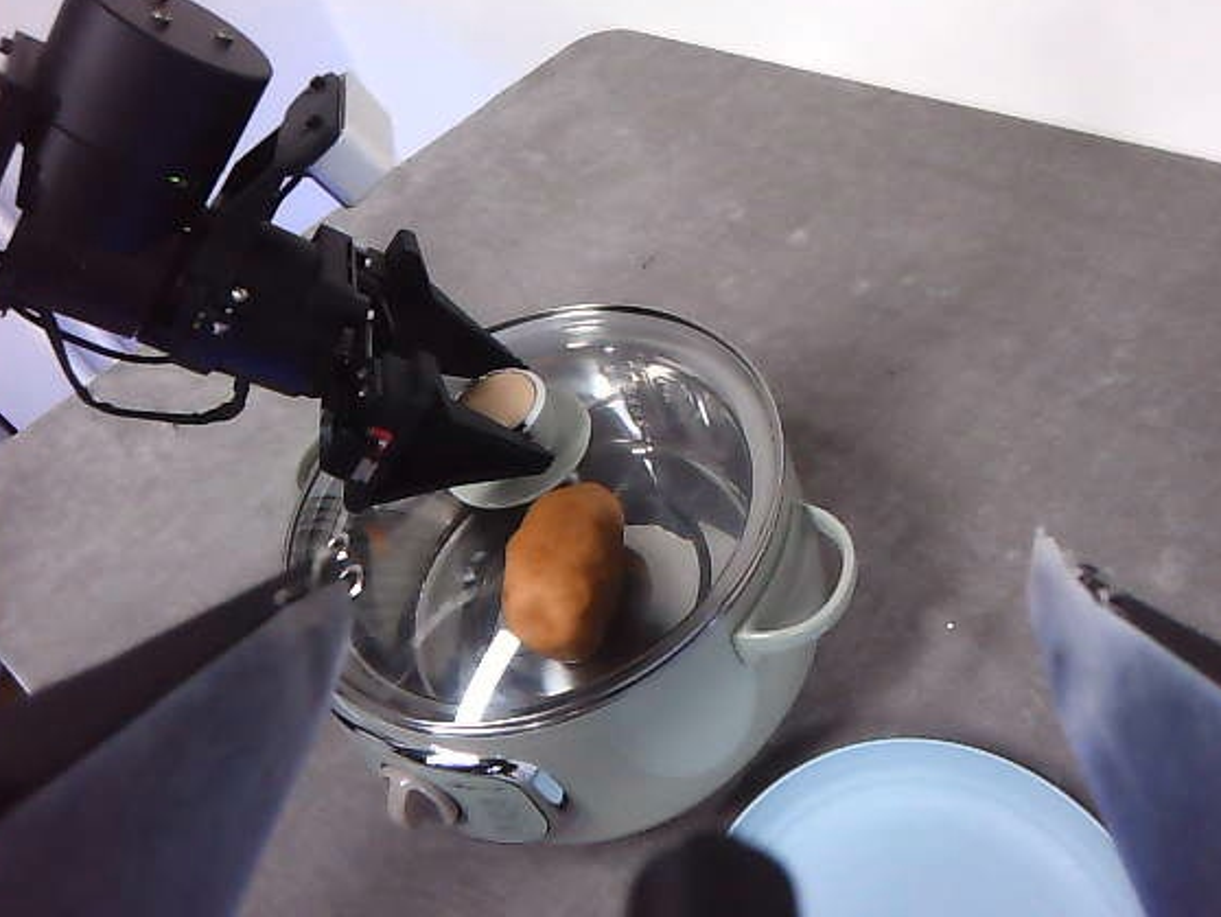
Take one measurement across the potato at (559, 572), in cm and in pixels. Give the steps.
Physical span ≈ 6.0 cm
Endpoints: (504, 572), (626, 572)
Span in the image = 626 − 504 = 122 px
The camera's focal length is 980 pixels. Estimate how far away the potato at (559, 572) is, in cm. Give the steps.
Depth = focal length × physical span ÷ span in the image = 980 × 6.0 ÷ 122 = 48.2 cm
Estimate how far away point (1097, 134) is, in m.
0.775
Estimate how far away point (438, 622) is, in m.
0.535
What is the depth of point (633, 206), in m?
0.842
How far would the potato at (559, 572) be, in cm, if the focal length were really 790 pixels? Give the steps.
Depth = focal length × physical span ÷ span in the image = 790 × 6.0 ÷ 122 = 38.9 cm
